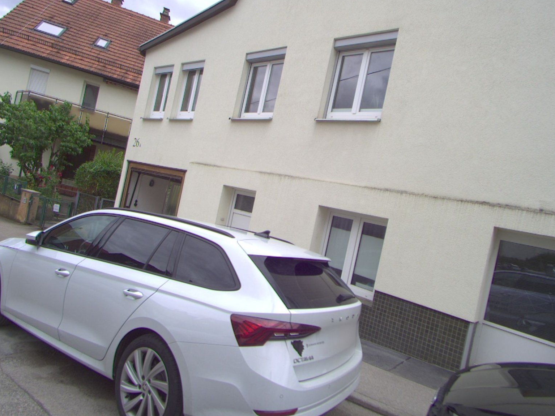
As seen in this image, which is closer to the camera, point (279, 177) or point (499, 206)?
point (499, 206)

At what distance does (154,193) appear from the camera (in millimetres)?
11280

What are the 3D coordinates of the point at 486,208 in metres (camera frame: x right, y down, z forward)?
(2.64, 0.01, 4.39)

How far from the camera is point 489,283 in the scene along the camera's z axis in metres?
4.49

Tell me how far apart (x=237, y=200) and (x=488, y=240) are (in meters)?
4.96

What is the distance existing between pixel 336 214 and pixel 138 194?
707 centimetres

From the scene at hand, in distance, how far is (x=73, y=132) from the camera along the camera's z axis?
613 inches

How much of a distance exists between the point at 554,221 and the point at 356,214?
2.67 m

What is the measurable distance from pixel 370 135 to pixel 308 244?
200cm

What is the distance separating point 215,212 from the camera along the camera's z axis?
7703 mm

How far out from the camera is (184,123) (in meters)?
9.02

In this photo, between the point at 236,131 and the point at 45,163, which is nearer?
the point at 236,131

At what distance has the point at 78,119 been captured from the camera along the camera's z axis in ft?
54.8

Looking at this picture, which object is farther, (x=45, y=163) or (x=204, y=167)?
(x=45, y=163)

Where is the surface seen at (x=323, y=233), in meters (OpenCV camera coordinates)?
(0.80, 0.42, 6.19)

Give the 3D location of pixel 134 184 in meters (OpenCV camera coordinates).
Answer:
(-4.22, -0.66, 10.75)

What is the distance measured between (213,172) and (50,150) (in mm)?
14732

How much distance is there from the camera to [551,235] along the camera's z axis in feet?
12.9

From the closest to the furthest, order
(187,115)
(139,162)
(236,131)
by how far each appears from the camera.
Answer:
(236,131)
(187,115)
(139,162)

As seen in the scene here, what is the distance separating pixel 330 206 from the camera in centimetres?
589

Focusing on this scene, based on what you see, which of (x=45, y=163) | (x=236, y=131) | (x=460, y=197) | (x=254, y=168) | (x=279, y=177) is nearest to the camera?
(x=460, y=197)

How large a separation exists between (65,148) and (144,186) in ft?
22.0

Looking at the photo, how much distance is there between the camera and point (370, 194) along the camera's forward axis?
544cm
